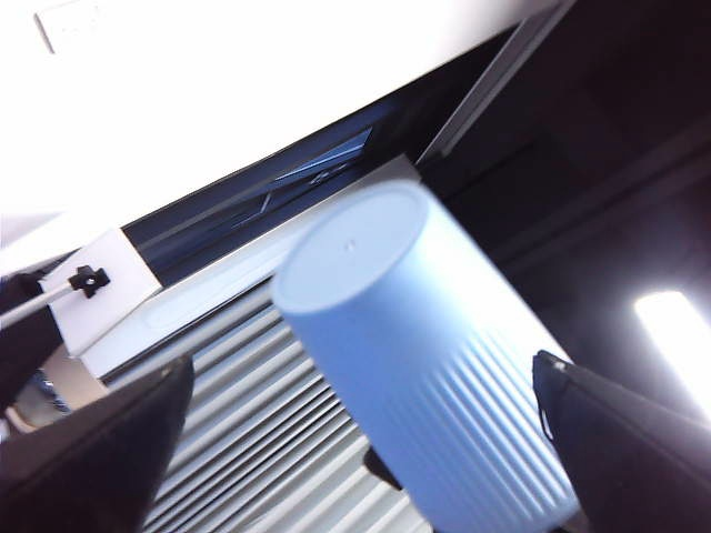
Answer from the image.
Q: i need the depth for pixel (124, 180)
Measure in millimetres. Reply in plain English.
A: It's 1061 mm away.
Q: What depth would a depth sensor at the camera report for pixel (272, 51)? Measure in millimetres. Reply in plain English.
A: The depth is 961 mm.
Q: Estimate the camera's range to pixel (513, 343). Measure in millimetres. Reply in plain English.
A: Roughly 178 mm.
